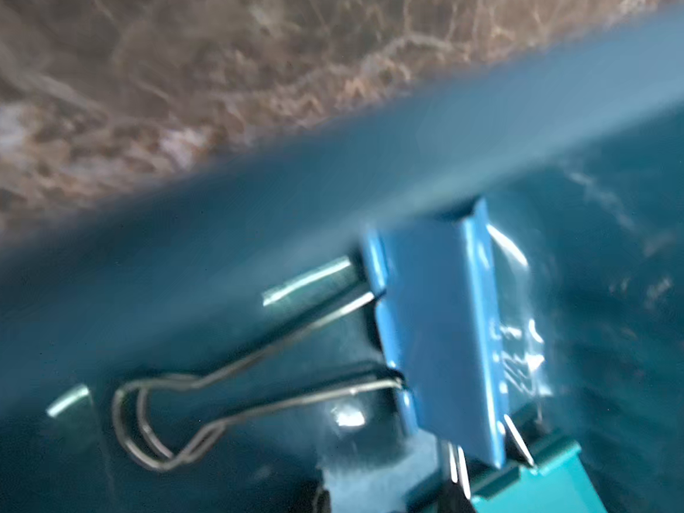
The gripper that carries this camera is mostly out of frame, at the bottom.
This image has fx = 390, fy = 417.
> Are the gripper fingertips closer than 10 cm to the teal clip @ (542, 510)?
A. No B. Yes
B
